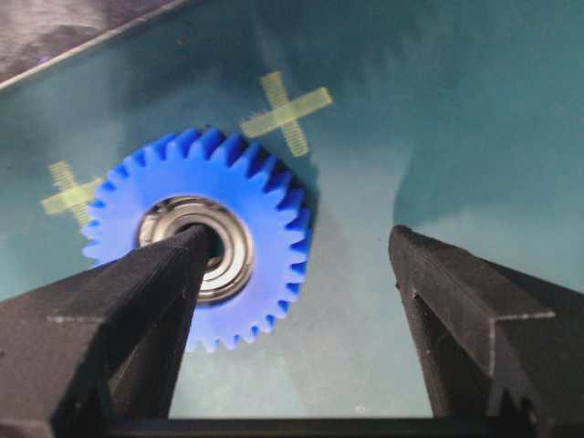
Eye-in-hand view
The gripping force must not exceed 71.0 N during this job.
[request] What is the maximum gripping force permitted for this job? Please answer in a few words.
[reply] 71.0 N
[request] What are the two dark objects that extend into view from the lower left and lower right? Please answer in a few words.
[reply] The gripper's fingers
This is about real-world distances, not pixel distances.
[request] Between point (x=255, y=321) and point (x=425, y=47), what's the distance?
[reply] 3.4 in
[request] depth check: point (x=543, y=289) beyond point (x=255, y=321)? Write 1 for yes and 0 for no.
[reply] 0
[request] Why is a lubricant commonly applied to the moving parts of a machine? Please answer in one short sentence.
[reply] It reduces friction and wear between the parts.
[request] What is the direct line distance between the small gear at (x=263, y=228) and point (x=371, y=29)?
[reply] 2.3 in
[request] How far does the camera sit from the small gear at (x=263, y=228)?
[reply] 6.1 in
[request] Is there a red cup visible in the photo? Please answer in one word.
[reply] No
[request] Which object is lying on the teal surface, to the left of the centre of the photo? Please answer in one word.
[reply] Gear
